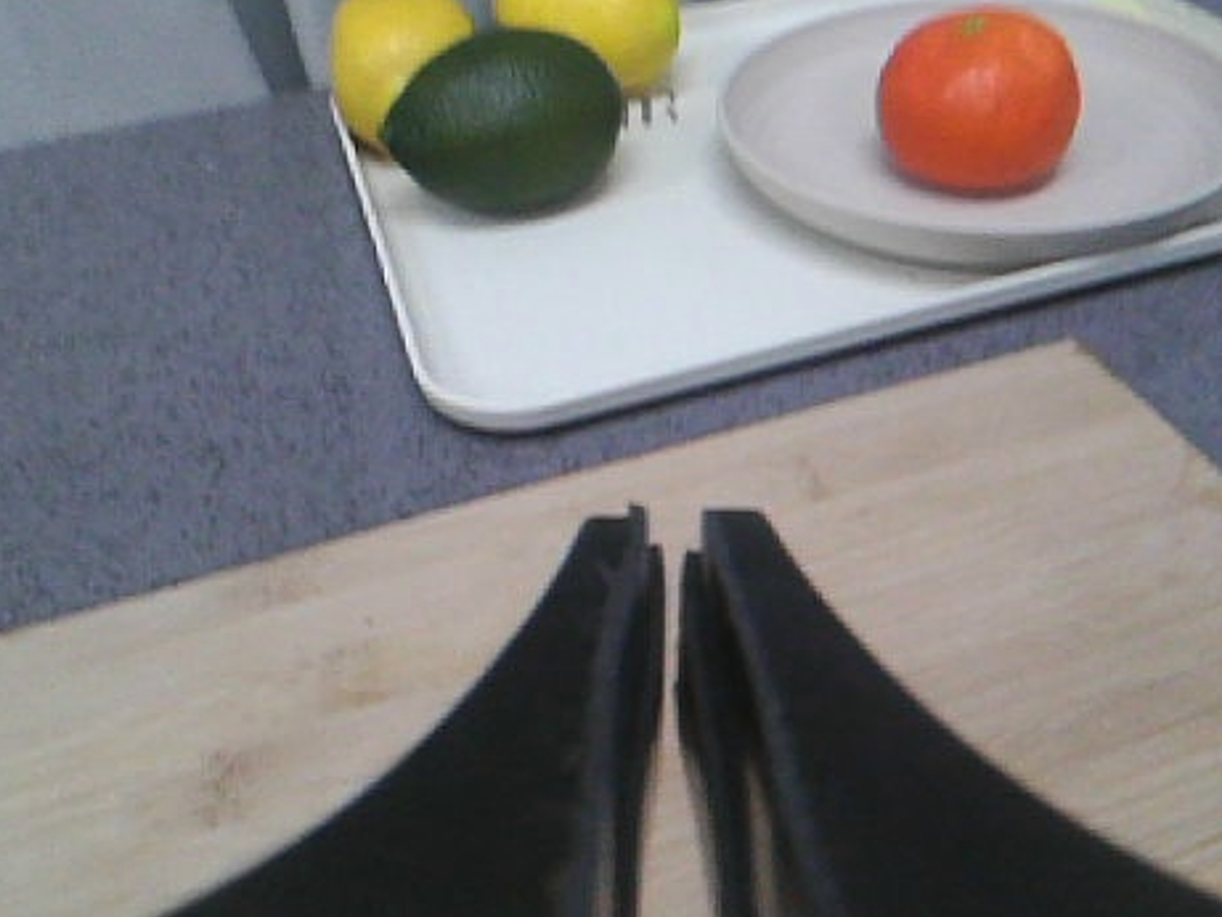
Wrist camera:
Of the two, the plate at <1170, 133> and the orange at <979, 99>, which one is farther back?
plate
